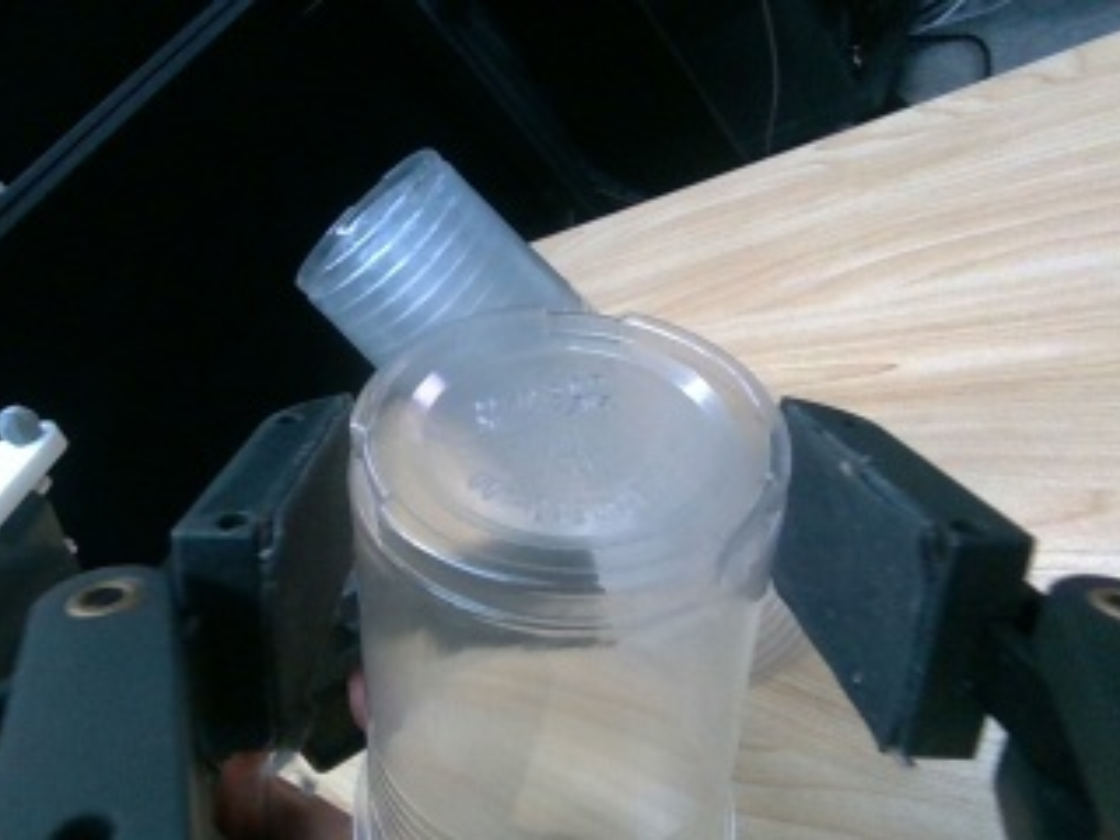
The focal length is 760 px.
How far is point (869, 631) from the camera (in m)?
0.08
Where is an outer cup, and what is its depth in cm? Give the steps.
Location: (572, 446)
Opposite edges: (358, 575), (768, 575)
Apparent span = 768 - 358 = 410 px
Real span: about 4.7 cm
Depth = focal length * real span / apparent span = 760 * 4.7 / 410 = 8.7 cm
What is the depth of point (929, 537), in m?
0.07
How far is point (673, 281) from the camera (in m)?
0.45
